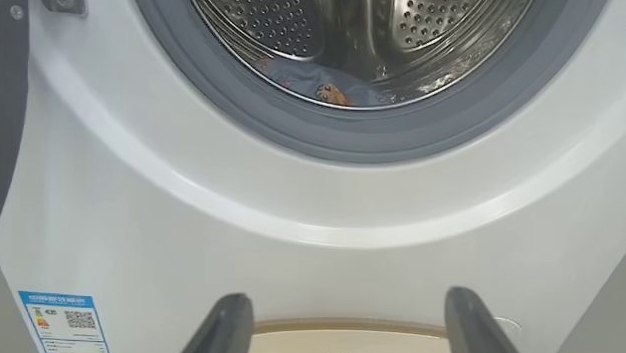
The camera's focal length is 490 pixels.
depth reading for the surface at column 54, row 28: 33.5 cm.
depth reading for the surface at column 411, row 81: 41.1 cm.
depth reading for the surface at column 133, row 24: 33.4 cm.
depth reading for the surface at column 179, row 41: 35.1 cm.
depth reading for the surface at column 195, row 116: 37.8 cm.
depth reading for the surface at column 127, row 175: 38.9 cm.
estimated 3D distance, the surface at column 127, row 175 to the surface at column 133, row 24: 11.4 cm.
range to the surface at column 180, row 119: 37.8 cm.
